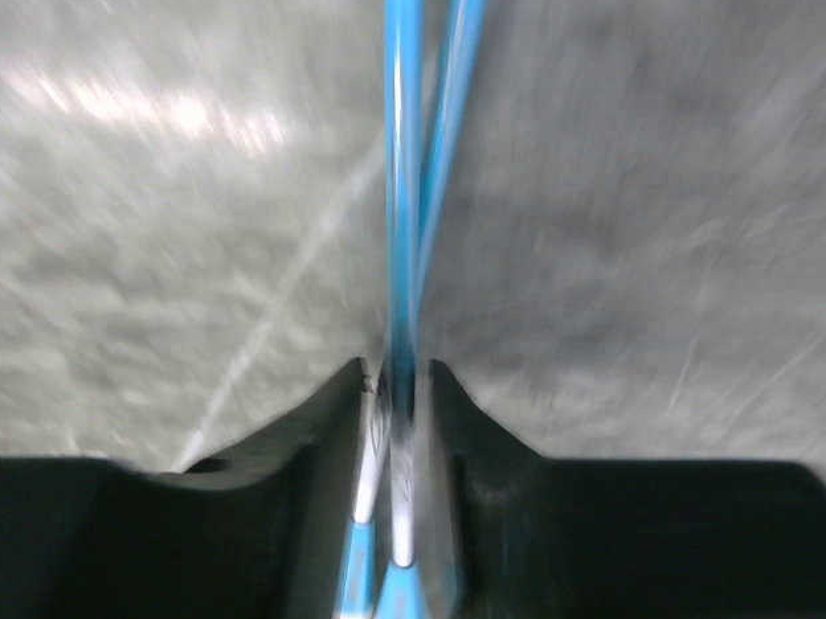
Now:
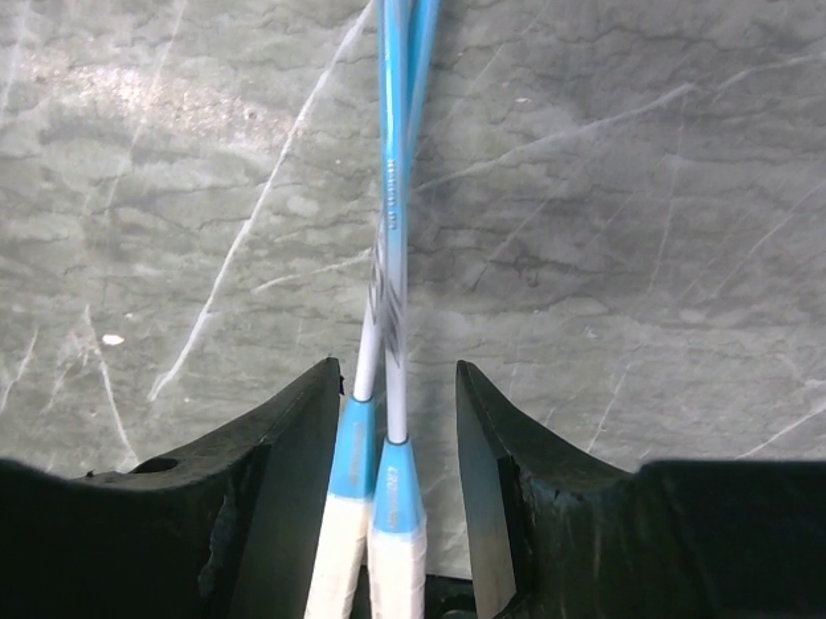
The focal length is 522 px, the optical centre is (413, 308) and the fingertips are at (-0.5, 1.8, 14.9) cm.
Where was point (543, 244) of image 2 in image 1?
[559, 376]
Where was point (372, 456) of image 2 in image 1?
[373, 572]
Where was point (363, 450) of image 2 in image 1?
[362, 570]
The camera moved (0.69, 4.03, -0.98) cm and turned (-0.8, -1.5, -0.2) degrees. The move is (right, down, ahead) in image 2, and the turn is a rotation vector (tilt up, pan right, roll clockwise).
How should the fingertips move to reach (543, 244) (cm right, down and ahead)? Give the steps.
Same point in image 1: (559, 376)
Lens distortion: small
Without the rotation = (559, 376) rotated by (0.8, 1.5, 0.2) degrees = (573, 370)
Shift in y = 370 - 244 = 126 px
Pixels from centre = 370 - 308 = 62 px
Depth = (focal length × move down - pixels from centre × move ahead) / shift = (522 × 4.03 - 62 × (-0.98)) / 126 = (2103.66 - (-60.76)) / 126 = 2164.42 / 126 = 17.2 cm
Right of the camera = (x - centre x) × depth / focal length = (543 - 413) × 17.2 / 522 = 4.3 cm
Down from the camera = (y - centre y) × depth / focal length = (244 - 308) × 17.2 / 522 = -2.1 cm
From the fingertips = (right, down, depth) - fingertips = (4.3, -2.1, 17.2) - (-0.5, 1.8, 14.9) = (4.8, -3.9, 2.3) cm
Would the fingertips close on that exact spot? no
